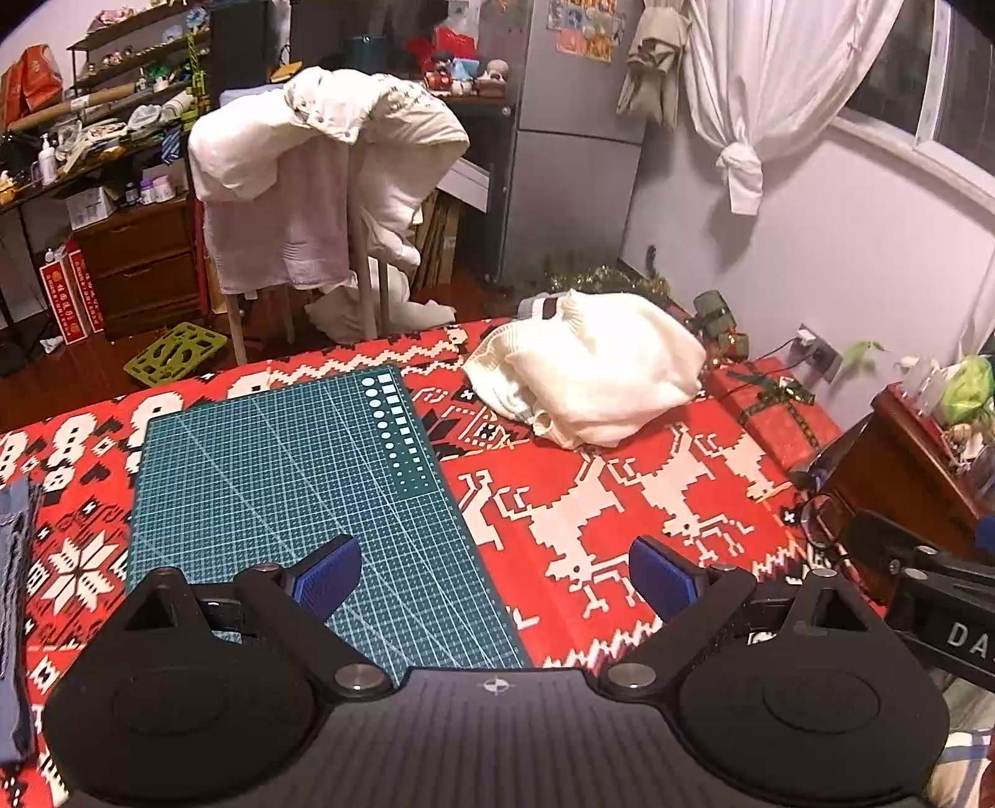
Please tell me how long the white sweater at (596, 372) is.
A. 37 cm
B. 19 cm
B
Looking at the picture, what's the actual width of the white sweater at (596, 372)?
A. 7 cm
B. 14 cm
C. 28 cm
B
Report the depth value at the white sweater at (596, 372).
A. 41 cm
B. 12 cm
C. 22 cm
A
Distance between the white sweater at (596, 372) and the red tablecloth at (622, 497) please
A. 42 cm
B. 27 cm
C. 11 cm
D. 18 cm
C
